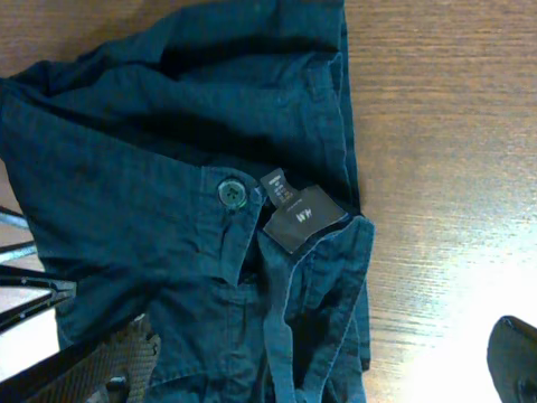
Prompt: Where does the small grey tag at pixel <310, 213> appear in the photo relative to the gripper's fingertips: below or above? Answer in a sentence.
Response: In the photo, the small grey tag at pixel <310, 213> is above the gripper's fingertips.

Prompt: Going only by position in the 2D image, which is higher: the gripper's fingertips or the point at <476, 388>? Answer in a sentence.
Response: In the 2D image, the gripper's fingertips appear higher than the point at <476, 388>.

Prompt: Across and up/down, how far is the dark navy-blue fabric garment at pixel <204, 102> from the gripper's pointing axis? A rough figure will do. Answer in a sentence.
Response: In the gripper's frame, pointing the fingers straight at the dark navy-blue fabric garment at pixel <204, 102> calls for a shift of 78 millimeters left and 31 millimeters up.

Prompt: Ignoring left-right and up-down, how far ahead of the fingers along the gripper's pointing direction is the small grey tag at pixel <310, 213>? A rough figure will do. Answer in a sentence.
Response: Along where the gripper points, the separation between its tips and the small grey tag at pixel <310, 213> is 119 millimeters.

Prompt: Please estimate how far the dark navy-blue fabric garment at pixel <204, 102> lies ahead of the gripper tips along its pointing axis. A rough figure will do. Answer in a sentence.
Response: The forward distance from the fingertips along the gripper's axis to the dark navy-blue fabric garment at pixel <204, 102> is 169 millimeters.

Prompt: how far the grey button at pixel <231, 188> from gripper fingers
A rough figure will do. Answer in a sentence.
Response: The grey button at pixel <231, 188> is located 139 millimeters from the end effector's fingertips.

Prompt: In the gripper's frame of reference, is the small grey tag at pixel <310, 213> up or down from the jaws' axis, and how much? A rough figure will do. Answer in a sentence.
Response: The TCP, moving up or down in gripper coordinates to center on the small grey tag at pixel <310, 213>, needs to go 24 millimeters down.

